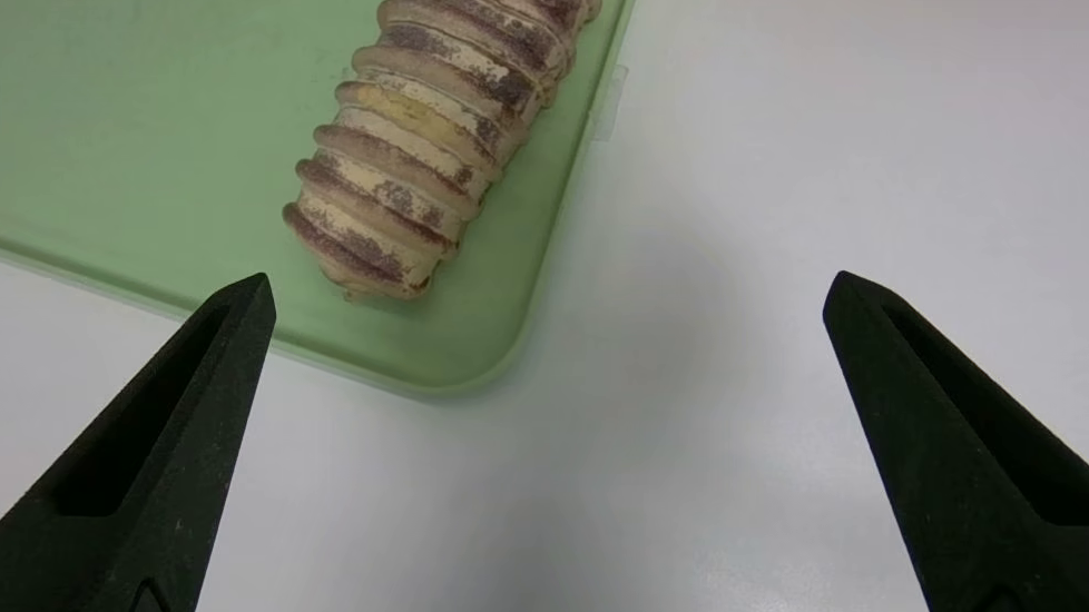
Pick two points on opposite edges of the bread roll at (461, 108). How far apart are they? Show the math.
Actual size ≈ 6.4 cm
Endpoints: (361, 47), (522, 145)
Apparent size = √((522 - 361)² + (145 - 47)²) = 188 px
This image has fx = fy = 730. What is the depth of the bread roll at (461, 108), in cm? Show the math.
Distance from the camera = focal length · actual size / apparent size = 730 · 6.4 / 188 = 24.9 cm
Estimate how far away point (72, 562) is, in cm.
6.6
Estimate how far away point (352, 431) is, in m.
0.269
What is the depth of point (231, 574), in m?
0.269
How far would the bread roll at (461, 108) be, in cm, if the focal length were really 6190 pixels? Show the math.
Distance from the camera = focal length · actual size / apparent size = 6190 · 6.4 / 188 = 210.7 cm
